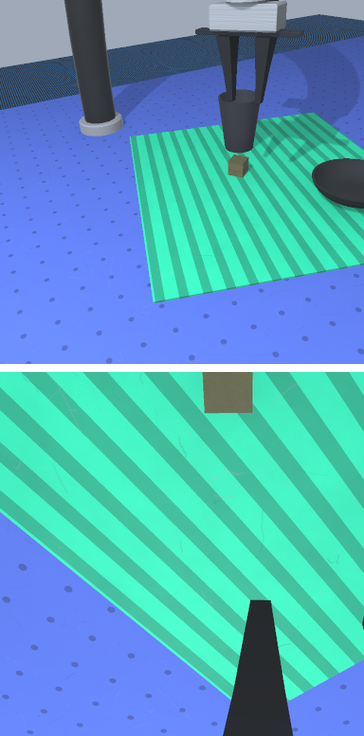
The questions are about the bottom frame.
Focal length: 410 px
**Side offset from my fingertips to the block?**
left: 0.030 m

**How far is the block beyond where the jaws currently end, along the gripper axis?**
roughly 0.114 m

